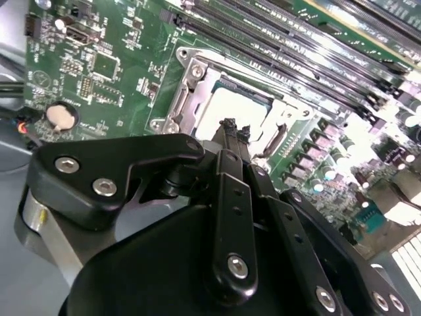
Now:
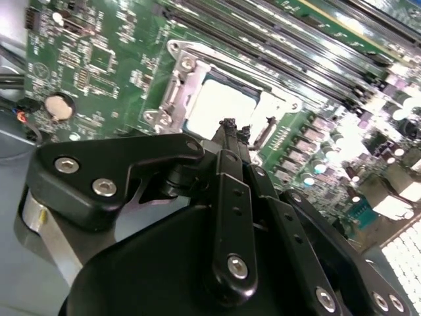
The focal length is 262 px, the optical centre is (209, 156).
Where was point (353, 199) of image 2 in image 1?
[363, 205]
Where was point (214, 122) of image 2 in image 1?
hidden
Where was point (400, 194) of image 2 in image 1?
[411, 200]
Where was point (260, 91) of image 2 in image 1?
[271, 99]
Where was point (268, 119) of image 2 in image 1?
[279, 126]
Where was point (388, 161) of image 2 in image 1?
[399, 167]
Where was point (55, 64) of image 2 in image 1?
[57, 72]
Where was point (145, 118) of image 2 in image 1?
[151, 127]
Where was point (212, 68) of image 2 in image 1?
[222, 75]
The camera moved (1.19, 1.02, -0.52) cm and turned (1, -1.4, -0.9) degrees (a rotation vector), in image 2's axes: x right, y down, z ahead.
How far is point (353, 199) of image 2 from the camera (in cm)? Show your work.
Match in image 1: (363, 205)
Lens distortion: small
Corrected for the turn = (363, 205) rotated by (-1, 1.4, 0.9) degrees = (371, 213)
Disparity in x = 371 - 353 = 18 px
Pixels from centre = 371 - 209 = 162 px
Depth = (focal length * move right - pixels from centre * move ahead) / disparity = (262 * 1.19 - 162 * (-0.52)) / 18 = (311.78 - (-84.24)) / 18 = 396.02 / 18 = 22.0 cm
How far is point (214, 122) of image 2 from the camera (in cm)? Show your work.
Match in image 1: hidden, so can't triangulate
Depth by eye ≈ 19.2 cm
